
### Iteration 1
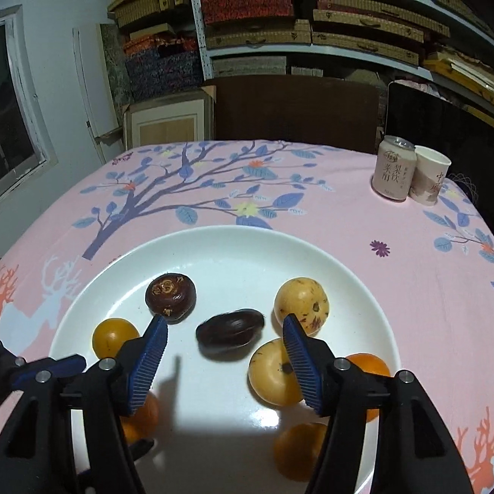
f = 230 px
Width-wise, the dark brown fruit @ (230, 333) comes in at 1.0 in.

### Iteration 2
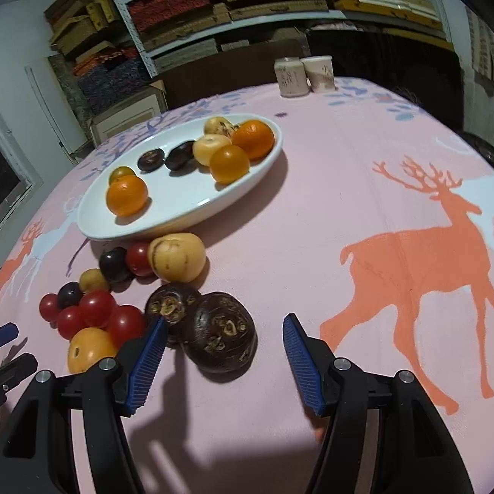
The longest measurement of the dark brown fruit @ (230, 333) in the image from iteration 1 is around 1.9 in.
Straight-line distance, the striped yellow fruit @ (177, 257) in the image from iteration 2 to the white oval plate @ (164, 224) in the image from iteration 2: 1.3 in.
